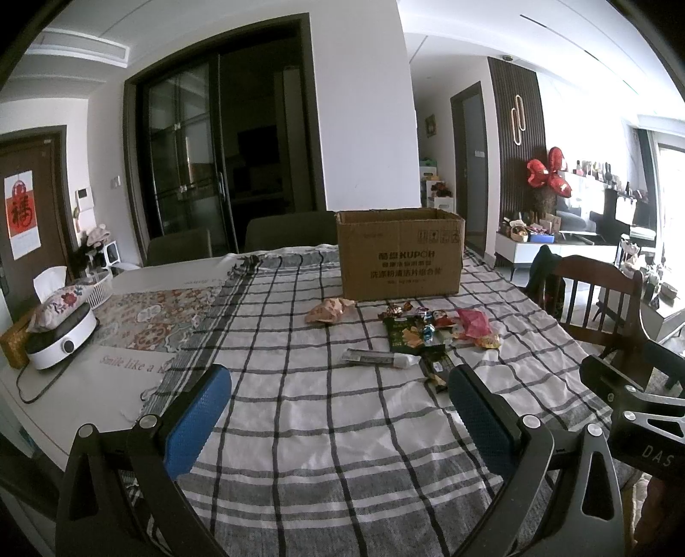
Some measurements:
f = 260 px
Q1. Where along the depth axis is pixel (x=419, y=290), counting from the camera (millimetres)?
A1. 480

Q2. What is the distance between the camera and pixel (x=298, y=259) (millimetres)?
A2. 777

Q3. How far is pixel (x=284, y=103) from where the picture was taken (millimetres)?
A3. 1432

Q4. What's the z-distance of pixel (x=546, y=383) from the camera (millimetres)?
A4. 245

Q5. Please tell me the depth of pixel (x=280, y=350) as seen from the camera. Give it in millimetres.
A5. 378

Q6. Determine whether pixel (x=186, y=411) is positioned at a distance of less than 30 mm from the camera. Write 1 for yes and 0 for no.
A6. 0

